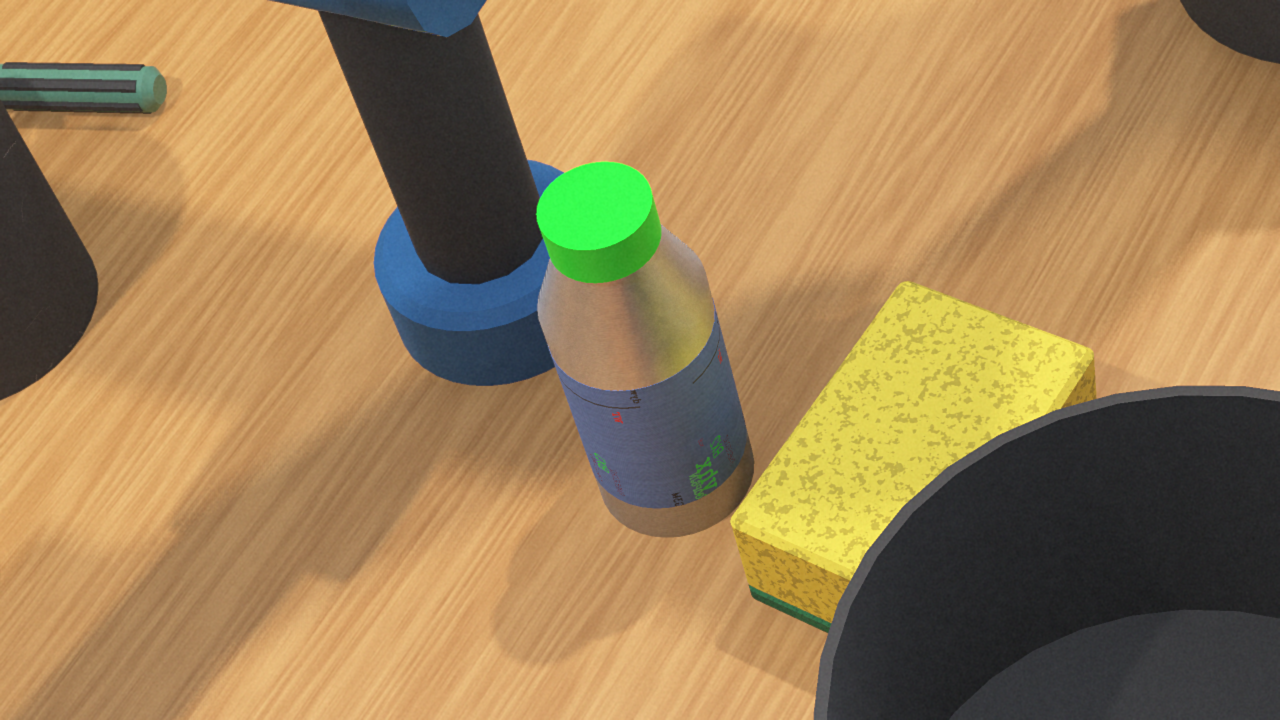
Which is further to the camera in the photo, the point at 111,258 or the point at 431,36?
the point at 111,258

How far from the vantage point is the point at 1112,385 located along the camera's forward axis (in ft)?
2.189

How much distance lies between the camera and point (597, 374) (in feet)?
1.991

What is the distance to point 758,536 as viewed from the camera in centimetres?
61.4

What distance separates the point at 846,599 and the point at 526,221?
201 mm

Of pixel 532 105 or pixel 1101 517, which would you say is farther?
pixel 532 105

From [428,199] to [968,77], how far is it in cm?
19.6

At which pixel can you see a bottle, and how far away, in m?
(640,355), 0.600 m

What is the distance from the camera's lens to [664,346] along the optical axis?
601mm

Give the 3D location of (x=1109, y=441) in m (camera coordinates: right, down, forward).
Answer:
(0.113, 0.020, 0.557)

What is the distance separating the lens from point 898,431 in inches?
24.57

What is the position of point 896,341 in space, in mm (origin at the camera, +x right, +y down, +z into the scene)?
(71, -5, 643)

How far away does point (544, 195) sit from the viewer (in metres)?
0.593

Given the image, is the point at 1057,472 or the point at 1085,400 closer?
the point at 1057,472

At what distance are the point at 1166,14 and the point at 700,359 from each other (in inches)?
9.35

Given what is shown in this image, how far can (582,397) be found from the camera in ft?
2.036

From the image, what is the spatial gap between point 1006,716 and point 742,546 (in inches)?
3.25

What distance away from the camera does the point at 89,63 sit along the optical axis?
0.817 metres
